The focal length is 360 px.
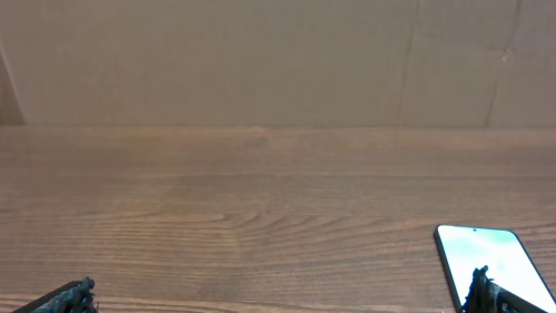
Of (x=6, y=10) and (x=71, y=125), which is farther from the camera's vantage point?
(x=71, y=125)

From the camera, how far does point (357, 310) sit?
287mm

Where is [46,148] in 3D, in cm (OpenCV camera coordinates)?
(-37.1, -1.2, 56.8)

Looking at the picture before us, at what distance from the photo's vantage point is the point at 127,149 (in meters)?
0.558

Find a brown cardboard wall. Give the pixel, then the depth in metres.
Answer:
(269, 40), 0.563 metres

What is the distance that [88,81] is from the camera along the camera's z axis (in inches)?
23.85

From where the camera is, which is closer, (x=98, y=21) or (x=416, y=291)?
(x=416, y=291)

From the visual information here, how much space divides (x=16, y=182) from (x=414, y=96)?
23.66 inches

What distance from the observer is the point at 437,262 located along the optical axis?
0.333 m

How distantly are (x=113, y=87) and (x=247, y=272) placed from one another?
0.438 meters

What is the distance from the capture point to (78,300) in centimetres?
7.8

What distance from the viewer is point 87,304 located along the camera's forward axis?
0.269ft

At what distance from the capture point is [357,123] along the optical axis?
61.9cm

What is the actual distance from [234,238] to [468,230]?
0.236m

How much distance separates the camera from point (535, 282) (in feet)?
0.982

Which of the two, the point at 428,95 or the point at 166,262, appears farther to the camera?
the point at 428,95

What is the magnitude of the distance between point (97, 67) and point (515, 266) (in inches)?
24.69

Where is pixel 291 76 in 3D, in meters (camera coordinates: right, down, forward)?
(0.022, -0.128, 0.588)
